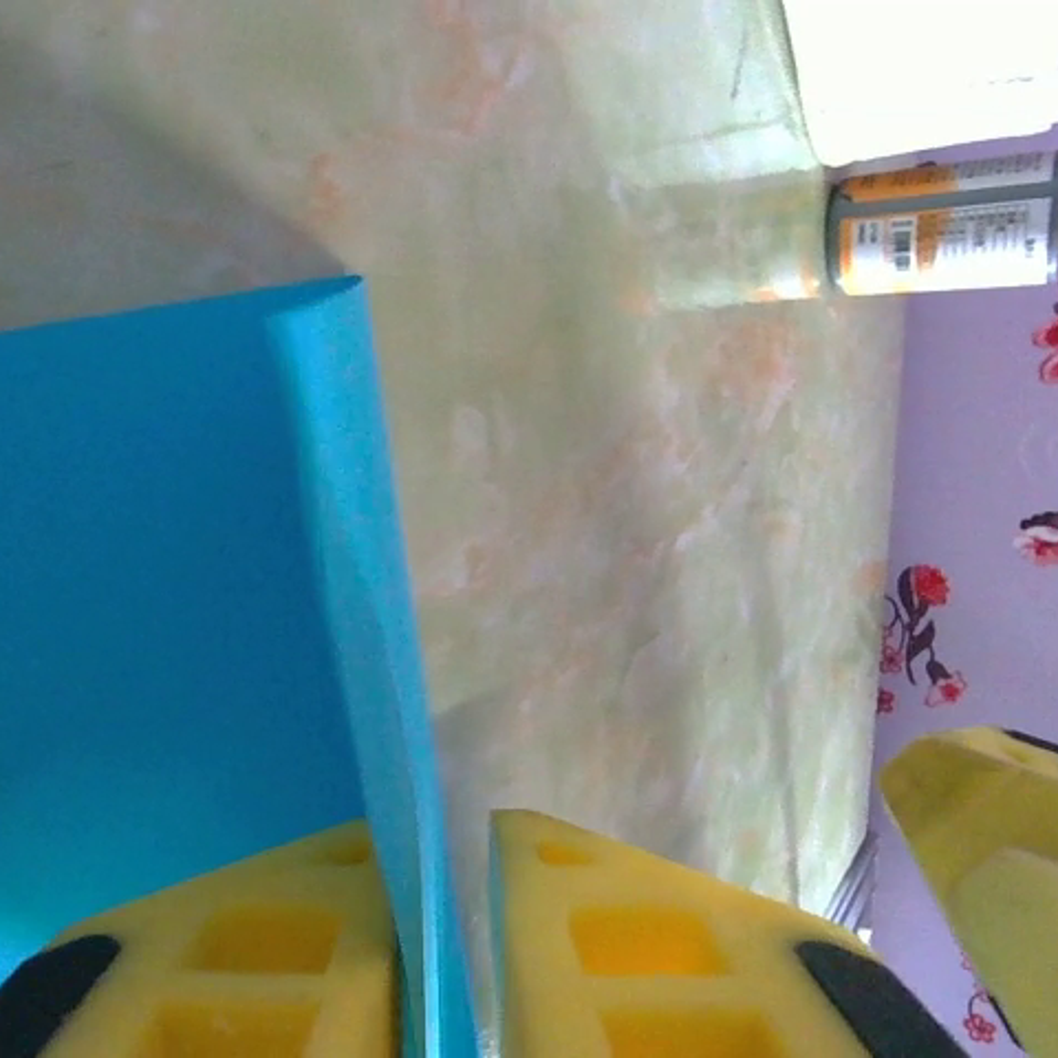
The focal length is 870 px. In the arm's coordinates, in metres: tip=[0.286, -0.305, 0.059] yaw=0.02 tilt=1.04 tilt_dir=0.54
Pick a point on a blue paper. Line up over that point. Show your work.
Blue paper: at (23, 664)
Where the gripper would land: (205, 730)
Error right in the image ≈ -0.026 m
Error up in the image ≈ 0.014 m
Image right, in the arm's axes = (cos(yaw), sin(yaw)) = (cos(0.02), sin(0.02)) = (1.000, 0.020)
Image up, in the arm's axes = (-sin(yaw), cos(yaw)) = (-0.020, 1.000)
Move = error right · image right + error up · image up = -0.026 · (1.000, 0.020) + 0.014 · (-0.020, 1.000) = (-0.026, 0.013) m
Target = tip + move = (0.286, -0.305) + (-0.026, 0.013) = (0.260, -0.292) m
Length of the move = √((-0.026)² + 0.013²) = 0.029 m
Lined up before the move (within 0.02 m)? 0.029 ≥ 0.02, so no
